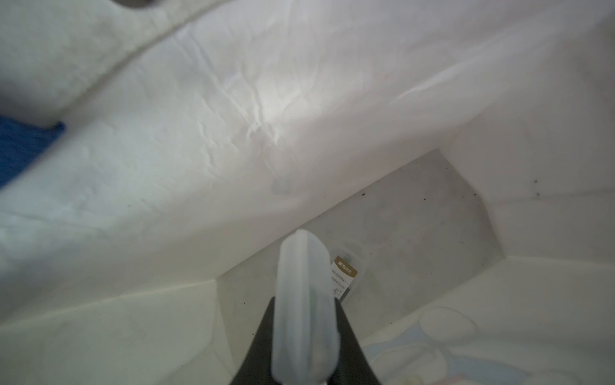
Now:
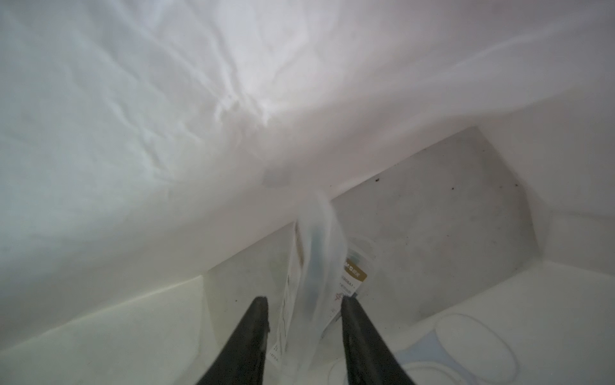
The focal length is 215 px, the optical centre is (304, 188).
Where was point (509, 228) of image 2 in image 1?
[473, 230]
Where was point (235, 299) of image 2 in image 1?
[244, 301]
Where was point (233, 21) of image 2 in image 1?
[264, 85]
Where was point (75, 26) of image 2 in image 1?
[198, 89]
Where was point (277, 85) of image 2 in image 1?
[284, 116]
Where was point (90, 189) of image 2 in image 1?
[175, 174]
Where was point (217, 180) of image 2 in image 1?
[241, 181]
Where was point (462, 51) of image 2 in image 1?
[388, 96]
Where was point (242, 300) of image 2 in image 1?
[250, 302]
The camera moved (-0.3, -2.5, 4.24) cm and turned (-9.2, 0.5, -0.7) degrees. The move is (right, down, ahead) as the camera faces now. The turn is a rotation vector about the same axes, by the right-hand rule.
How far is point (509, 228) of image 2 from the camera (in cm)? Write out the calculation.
Match in image 1: (473, 230)
Lens distortion: small
With the camera's turn undone = (473, 230) rotated by (9.2, -0.5, 0.7) degrees = (467, 197)
Disparity in x = 467 - 509 = -42 px
Pixels from centre = 467 - 304 = 163 px
Depth = (focal length × move right - pixels from centre × move ahead) / disparity = (215 × (-0.3) - 163 × 4.24) / (-42) = (-64.5 - 691.12) / (-42) = -755.62 / (-42) = 18.0 cm
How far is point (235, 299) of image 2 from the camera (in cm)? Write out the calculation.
Match in image 1: (244, 301)
Lens distortion: small, but non-square pixels can throw off triangulation
Depth ≈ 21.0 cm
